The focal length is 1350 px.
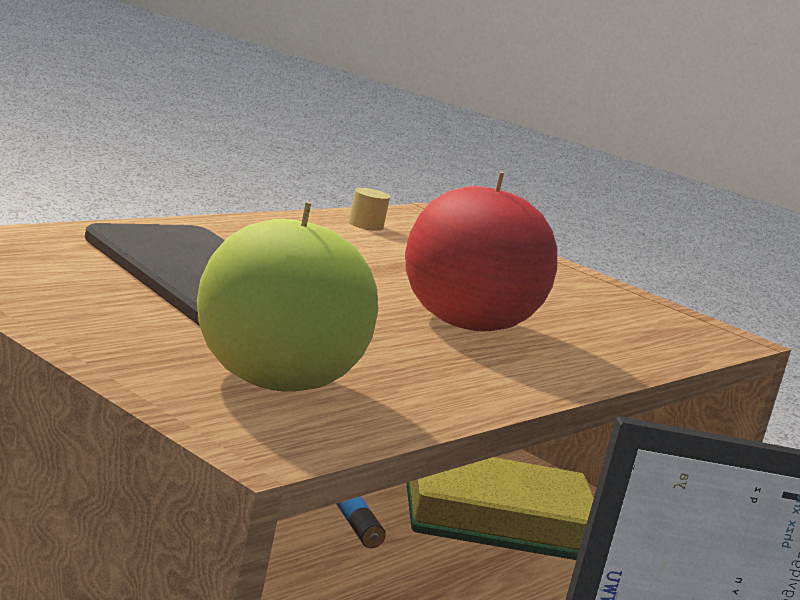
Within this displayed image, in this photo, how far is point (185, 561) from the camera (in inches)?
19.81

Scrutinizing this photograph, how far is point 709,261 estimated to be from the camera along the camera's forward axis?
9.753ft

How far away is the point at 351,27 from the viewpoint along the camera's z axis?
462.7 centimetres

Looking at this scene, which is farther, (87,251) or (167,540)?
(87,251)

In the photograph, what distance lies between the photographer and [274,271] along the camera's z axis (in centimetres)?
53.7

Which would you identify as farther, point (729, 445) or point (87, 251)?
point (87, 251)

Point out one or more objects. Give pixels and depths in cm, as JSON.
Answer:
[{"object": "sponge", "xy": [504, 506], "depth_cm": 77.1}]

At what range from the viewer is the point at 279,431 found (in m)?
0.532

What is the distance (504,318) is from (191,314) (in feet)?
0.529

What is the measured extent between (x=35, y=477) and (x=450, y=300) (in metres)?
0.227

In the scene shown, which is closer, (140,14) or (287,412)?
(287,412)

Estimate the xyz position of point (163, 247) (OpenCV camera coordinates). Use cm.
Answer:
(-12.4, -2.8, 70.9)

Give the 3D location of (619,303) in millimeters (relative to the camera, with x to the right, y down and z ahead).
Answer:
(135, 2, 830)

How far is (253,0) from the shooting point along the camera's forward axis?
190.81 inches

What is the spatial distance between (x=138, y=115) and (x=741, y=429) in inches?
100.22

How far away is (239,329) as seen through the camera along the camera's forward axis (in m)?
0.539

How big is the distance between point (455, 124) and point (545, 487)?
331.3cm

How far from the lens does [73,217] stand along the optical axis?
2.248 meters
